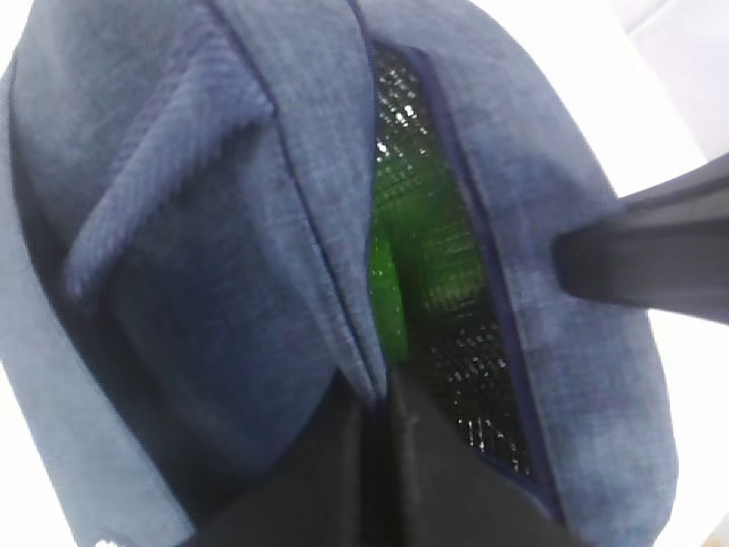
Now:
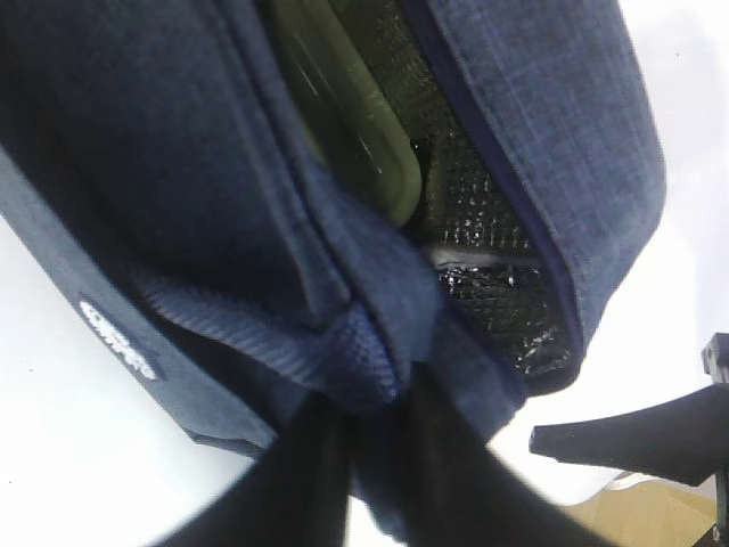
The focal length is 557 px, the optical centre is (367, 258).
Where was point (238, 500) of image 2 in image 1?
on the gripper
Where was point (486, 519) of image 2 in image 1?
on the gripper
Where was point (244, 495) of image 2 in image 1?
on the gripper
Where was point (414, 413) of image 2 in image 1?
on the gripper
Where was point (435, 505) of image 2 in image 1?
on the gripper
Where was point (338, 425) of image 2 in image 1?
on the gripper
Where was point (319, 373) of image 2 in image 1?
moved
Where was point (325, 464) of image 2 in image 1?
on the gripper
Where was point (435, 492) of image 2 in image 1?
on the gripper
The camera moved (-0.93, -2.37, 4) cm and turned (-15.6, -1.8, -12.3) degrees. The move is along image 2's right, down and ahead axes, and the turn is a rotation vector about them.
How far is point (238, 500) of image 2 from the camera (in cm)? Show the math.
Match in image 1: it moves with the camera, so can't triangulate
Estimated depth ~ 7.0 cm
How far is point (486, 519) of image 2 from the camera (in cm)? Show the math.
Match in image 1: it moves with the camera, so can't triangulate
Estimated depth ~ 6.6 cm
